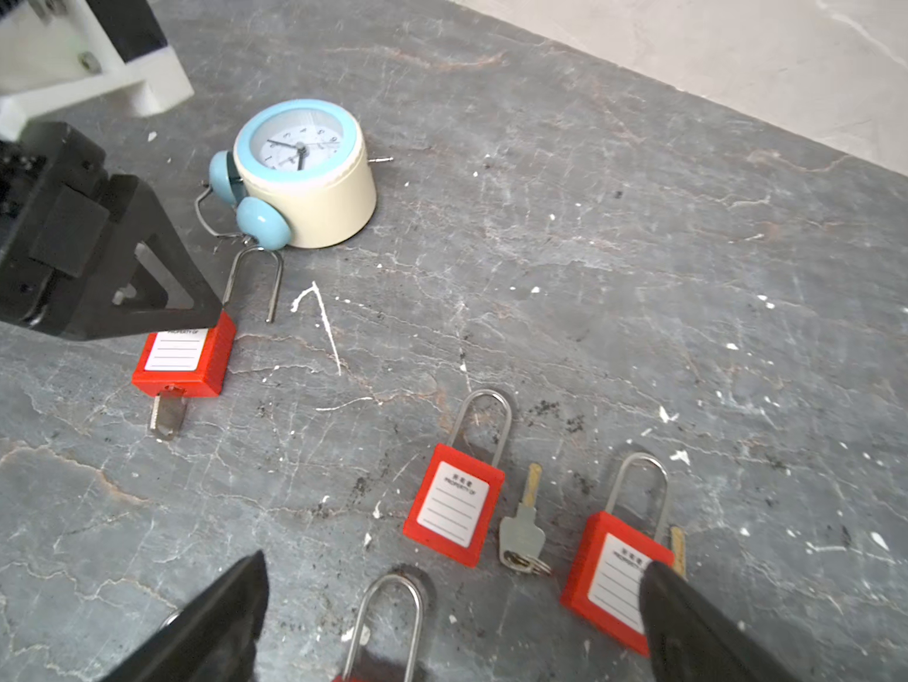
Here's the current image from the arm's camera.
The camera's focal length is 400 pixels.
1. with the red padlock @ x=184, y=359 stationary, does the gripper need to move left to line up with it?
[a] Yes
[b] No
[a] Yes
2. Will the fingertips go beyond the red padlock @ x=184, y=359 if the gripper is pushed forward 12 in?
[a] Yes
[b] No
[a] Yes
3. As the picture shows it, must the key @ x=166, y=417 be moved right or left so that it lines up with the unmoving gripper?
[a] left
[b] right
[b] right
